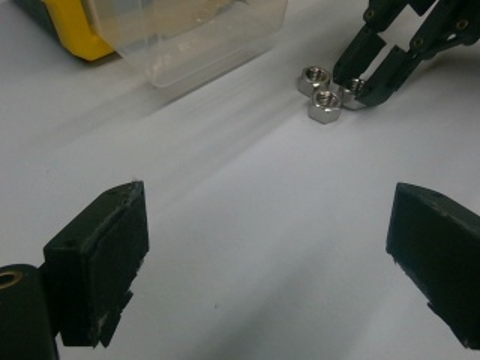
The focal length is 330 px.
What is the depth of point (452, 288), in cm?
7.4
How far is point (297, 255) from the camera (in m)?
0.175
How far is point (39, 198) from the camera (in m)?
0.187
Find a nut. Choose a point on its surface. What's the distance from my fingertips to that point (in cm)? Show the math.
Where the fingertips would meet: pixel (267, 201), depth ≈ 11.4 cm
Nut: pixel (314, 78), depth ≈ 24.5 cm
Ahead = object depth - fingertip depth = 24.5 - 11.4 = 13.1 cm
Right of the fingertips ≈ 4.6 cm
Down from the fingertips ≈ -8.4 cm
Straight-line distance = sqrt(ahead^2 + right^2 + down^2) = sqrt(13.1^2 + 4.6^2 + (-8.4)^2) = 16.2 cm
